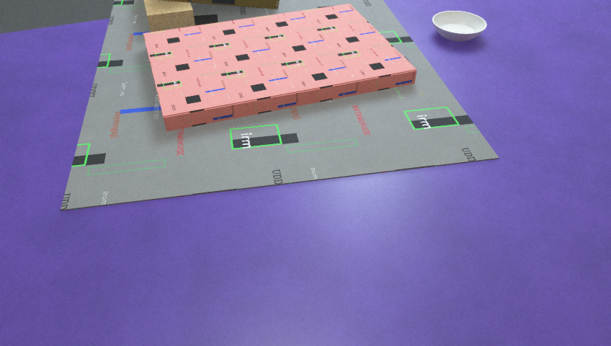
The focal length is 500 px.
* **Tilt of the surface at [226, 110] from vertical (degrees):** 1
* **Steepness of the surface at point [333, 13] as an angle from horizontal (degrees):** 0
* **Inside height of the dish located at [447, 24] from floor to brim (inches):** 0.5
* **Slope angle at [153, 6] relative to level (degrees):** 0
